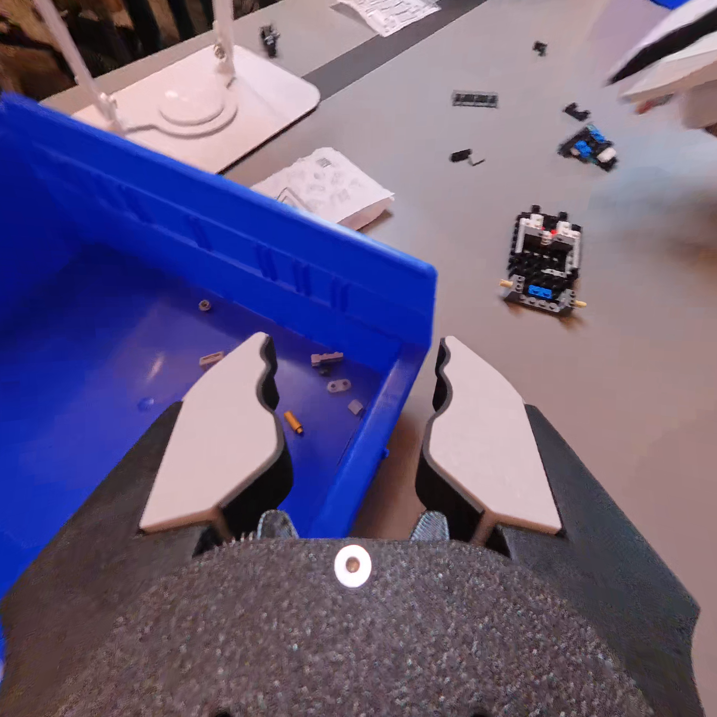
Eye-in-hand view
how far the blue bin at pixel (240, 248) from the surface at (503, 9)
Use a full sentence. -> The blue bin at pixel (240, 248) and the surface at (503, 9) sit about 55.3 cm from each other.
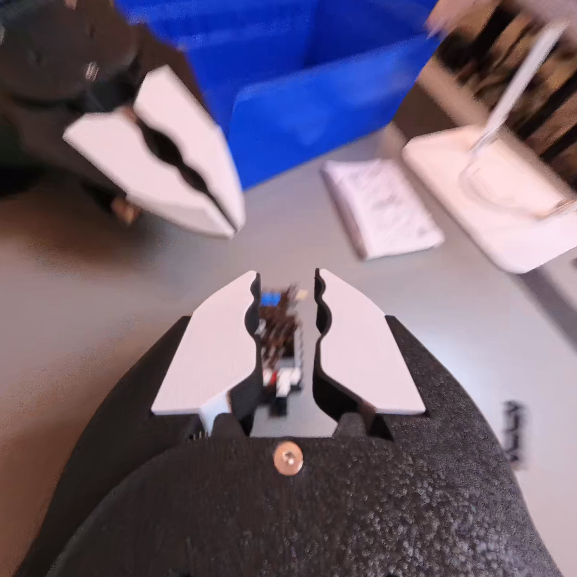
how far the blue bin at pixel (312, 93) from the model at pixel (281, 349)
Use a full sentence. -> The blue bin at pixel (312, 93) and the model at pixel (281, 349) sit about 22.9 cm from each other.
